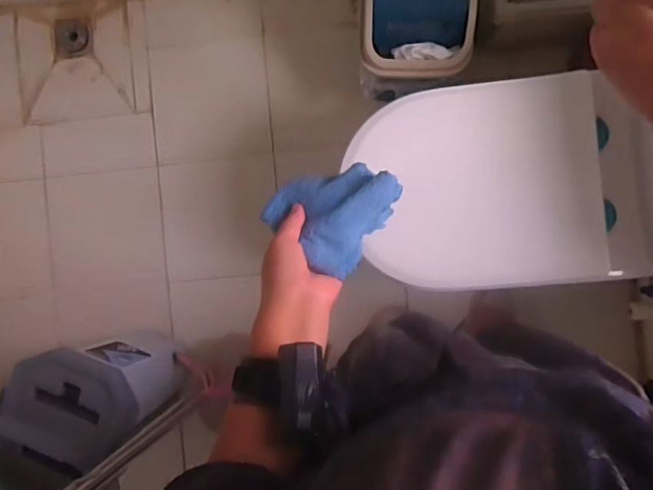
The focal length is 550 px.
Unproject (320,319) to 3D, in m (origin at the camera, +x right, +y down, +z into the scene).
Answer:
(-0.005, 0.063, 0.467)

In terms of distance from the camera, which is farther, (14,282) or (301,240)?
(14,282)

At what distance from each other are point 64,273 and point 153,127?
1.402ft

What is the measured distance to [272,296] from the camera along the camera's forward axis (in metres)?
0.468

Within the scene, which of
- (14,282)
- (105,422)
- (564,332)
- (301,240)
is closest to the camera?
(301,240)

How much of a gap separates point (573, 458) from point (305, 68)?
4.175ft

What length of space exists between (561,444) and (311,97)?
1.227m

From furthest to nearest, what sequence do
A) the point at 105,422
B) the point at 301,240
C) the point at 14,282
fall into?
the point at 14,282, the point at 105,422, the point at 301,240

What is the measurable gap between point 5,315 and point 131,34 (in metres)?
0.827

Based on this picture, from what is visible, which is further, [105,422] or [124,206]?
[124,206]

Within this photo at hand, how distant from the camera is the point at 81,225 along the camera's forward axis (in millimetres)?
1371

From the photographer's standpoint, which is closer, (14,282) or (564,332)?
(564,332)

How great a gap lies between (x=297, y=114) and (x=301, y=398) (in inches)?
43.03

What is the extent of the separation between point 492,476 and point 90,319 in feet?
4.241

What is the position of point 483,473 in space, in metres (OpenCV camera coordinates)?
(0.073, 0.106, 0.255)

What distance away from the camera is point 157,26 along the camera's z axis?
1.428 m

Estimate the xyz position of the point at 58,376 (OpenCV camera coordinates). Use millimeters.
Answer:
(-474, 233, 969)

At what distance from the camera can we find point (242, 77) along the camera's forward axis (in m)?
1.411

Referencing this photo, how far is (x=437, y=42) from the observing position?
3.469 ft

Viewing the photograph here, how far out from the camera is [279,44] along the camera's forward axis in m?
1.401

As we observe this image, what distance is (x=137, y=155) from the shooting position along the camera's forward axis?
1.402 m

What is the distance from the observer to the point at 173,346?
1381 mm

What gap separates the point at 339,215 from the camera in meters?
0.528
